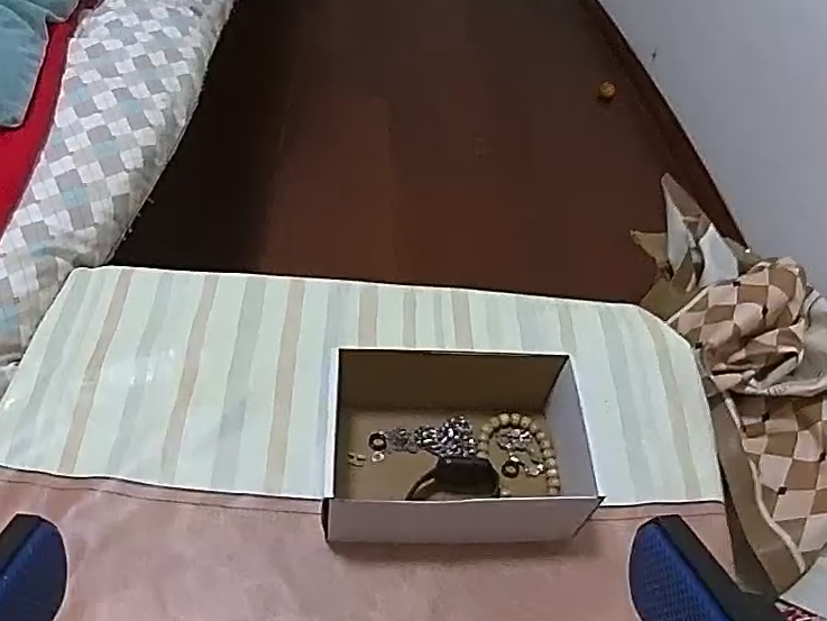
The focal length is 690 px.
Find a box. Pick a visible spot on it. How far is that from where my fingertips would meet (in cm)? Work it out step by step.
Where the fingertips would meet: at (342, 497), depth ≈ 13.1 cm
Box: at (379, 390), depth ≈ 52.1 cm
Ahead = object depth - fingertip depth = 52.1 - 13.1 = 39.0 cm
Right of the fingertips ≈ 2.8 cm
Down from the fingertips ≈ 2.0 cm
Straight-line distance = sqrt(ahead^2 + right^2 + down^2) = sqrt(39.0^2 + 2.8^2 + 2.0^2) = 39.2 cm
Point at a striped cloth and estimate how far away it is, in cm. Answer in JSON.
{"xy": [180, 380], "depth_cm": 55.0}
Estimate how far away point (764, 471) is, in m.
0.782
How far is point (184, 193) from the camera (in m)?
1.408
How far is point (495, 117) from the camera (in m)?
1.663
